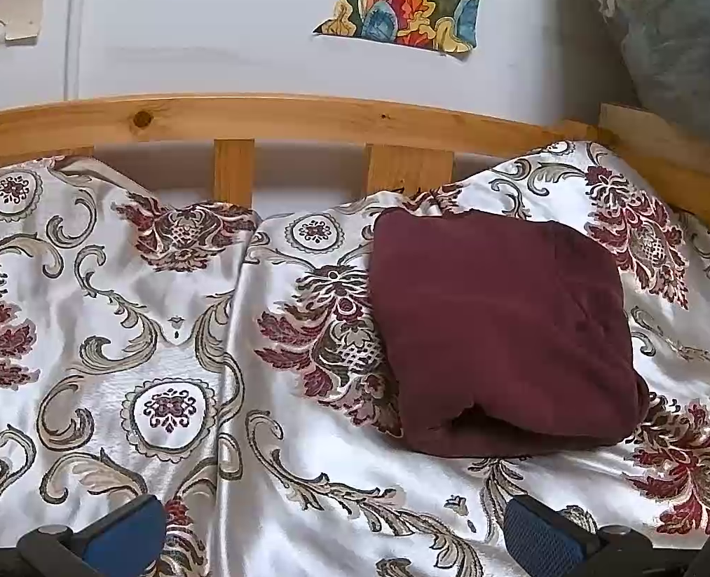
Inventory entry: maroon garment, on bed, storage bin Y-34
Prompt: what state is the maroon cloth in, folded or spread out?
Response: Folded up

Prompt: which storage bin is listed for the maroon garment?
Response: The maroon garment is listed under storage bin Y-34.

Prompt: Who's closer to the camera, the wooden bed rail at column 217, row 121 or the floral satin bedspread at column 49, row 338?
Response: the floral satin bedspread

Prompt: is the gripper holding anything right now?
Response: No, the gripper is open and isn't holding anything.

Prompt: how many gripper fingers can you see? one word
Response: Two

